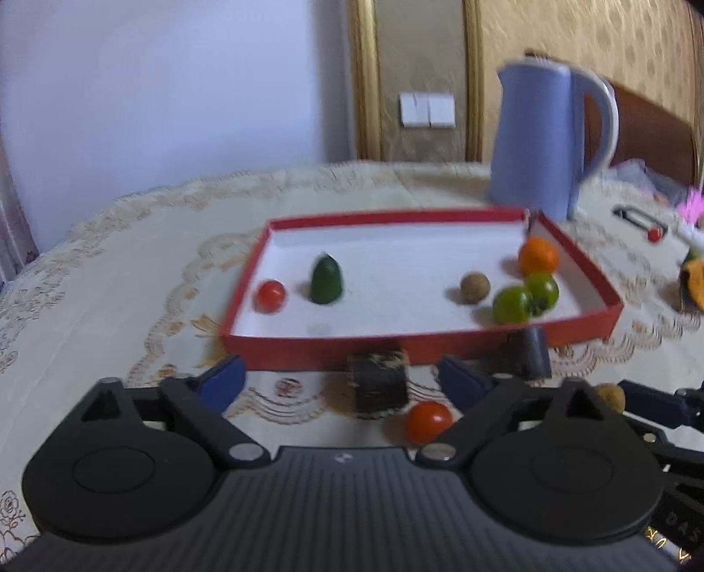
What does the green fruit at (326, 280) measure across? Report lengths in cm. Leave out the unit. 2.5
please estimate depth for the green fruit at (326, 280)
Report lengths in cm. Leave out the unit. 26.9
Determine the physical width of the small red tomato at (269, 298). Report lengths in cm. Leave out the unit. 2.5
Longest visible extent of the green fruit at (326, 280)? Report lengths in cm. Leave out the unit. 4.1
Measure how far the blue kettle at (539, 169) and the green fruit at (326, 280) are from each other. Report lengths in cm. Leave out the unit. 34.5
How far from the camera would you say the blue kettle at (539, 169) is? Report lengths in cm. Leave out the unit. 38.2
